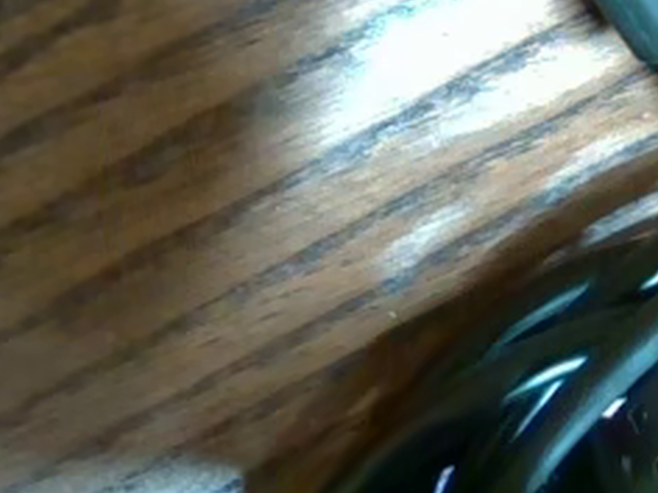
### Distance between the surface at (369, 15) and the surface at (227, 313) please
3.2 cm

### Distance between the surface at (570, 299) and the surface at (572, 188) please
1.2 cm

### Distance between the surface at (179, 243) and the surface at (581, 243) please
4.1 cm

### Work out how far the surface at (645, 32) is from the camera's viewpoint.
8.0 cm

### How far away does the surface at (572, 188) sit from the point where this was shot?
9.1 cm

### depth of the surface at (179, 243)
8.6 cm

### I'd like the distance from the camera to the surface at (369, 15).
8.0 cm

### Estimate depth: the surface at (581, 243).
9.4 cm

